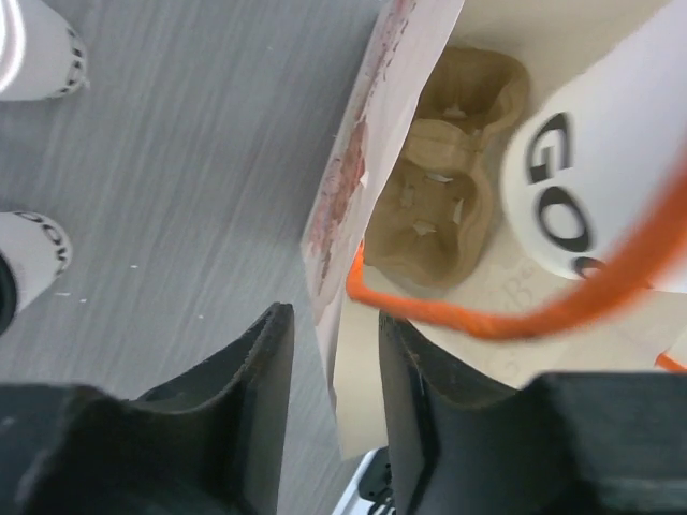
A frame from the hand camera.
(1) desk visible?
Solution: yes
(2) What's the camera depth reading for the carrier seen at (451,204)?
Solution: about 336 mm
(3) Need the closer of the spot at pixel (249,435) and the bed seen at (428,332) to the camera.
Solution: I can't answer that: there isn't a bed in the photo.
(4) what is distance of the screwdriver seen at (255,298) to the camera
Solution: The camera can't see the screwdriver from here.
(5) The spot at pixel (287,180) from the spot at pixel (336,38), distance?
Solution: about 123 mm
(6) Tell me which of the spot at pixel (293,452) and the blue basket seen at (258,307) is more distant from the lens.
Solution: I don't see the blue basket anywhere in the frame.
